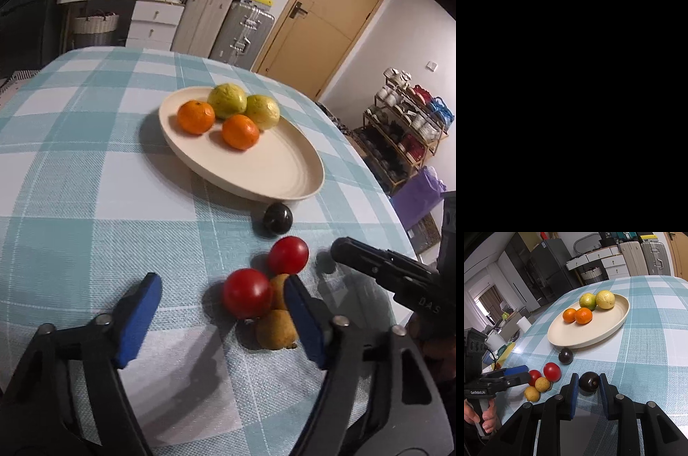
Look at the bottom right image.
Pick the nearer of the cream oval plate at [566, 337] and the dark plum at [565, 356].
The dark plum
Before I do anything, I need to know how wide the dark plum at [565, 356] is.
26 mm
